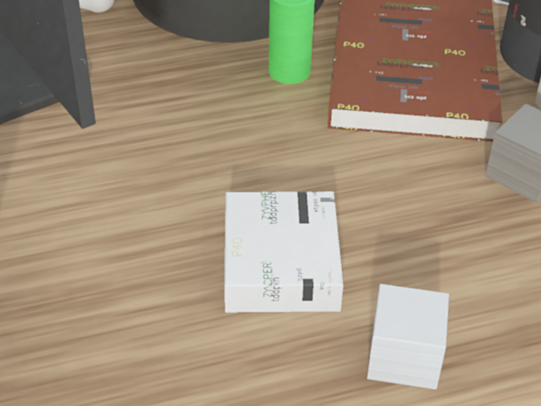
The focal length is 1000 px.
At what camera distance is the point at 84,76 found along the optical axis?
493mm

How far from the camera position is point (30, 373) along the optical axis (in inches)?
22.00

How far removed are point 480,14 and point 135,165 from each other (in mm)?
301

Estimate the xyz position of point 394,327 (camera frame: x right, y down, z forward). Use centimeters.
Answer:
(6.6, 6.6, 53.8)

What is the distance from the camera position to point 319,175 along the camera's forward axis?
679mm

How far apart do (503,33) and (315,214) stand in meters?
0.257

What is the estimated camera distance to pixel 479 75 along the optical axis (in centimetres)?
73.1

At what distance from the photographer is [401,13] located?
78.7 centimetres

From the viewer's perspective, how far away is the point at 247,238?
602 mm

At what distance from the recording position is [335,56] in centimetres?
74.7

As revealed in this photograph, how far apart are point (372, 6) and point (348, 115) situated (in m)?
0.131

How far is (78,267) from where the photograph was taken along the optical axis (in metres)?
0.616

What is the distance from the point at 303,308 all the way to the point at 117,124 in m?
0.214

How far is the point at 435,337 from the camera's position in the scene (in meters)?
0.533

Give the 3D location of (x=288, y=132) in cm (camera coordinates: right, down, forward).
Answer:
(1.3, -5.0, 71.1)

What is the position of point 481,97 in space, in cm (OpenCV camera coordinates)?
(14.9, -7.4, 71.2)
